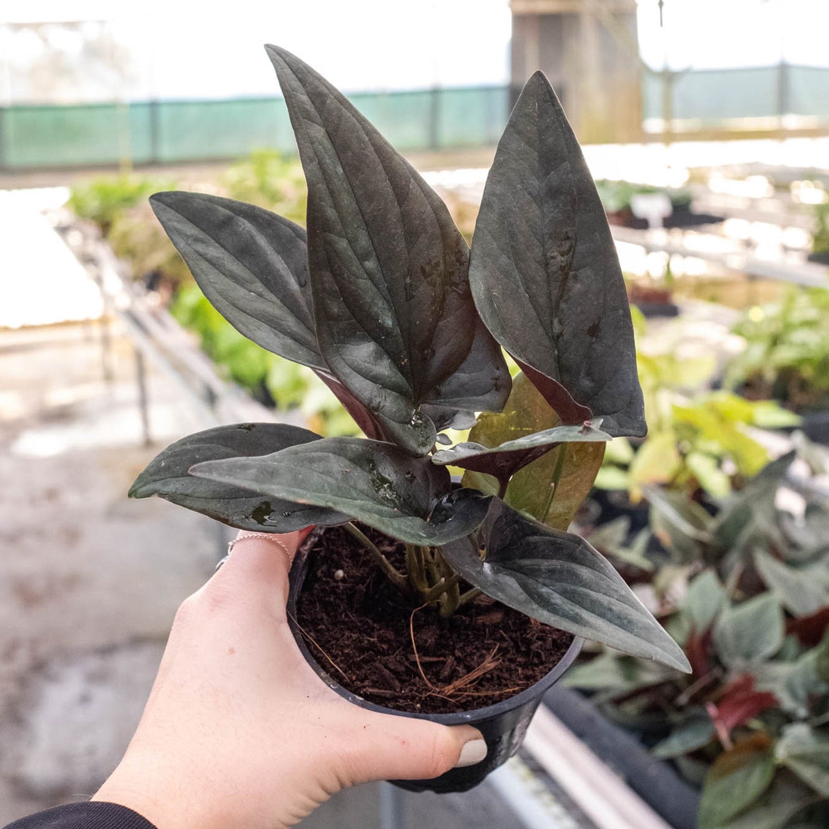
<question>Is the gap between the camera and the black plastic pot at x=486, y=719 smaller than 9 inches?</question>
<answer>no</answer>
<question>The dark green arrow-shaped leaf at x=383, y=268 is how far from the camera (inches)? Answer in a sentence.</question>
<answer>The camera sees the dark green arrow-shaped leaf at x=383, y=268 at a depth of 16.6 inches.</answer>
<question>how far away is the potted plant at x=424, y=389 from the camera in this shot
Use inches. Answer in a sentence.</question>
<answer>The potted plant at x=424, y=389 is at a depth of 17.5 inches.</answer>
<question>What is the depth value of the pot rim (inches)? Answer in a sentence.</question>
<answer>The pot rim lies at roughly 18.1 inches from the camera.</answer>
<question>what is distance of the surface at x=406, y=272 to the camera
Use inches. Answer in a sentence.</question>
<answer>The distance between the lens and the surface at x=406, y=272 is 16.8 inches.</answer>
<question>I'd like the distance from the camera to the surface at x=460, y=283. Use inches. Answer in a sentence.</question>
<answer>The depth of the surface at x=460, y=283 is 17.3 inches.</answer>
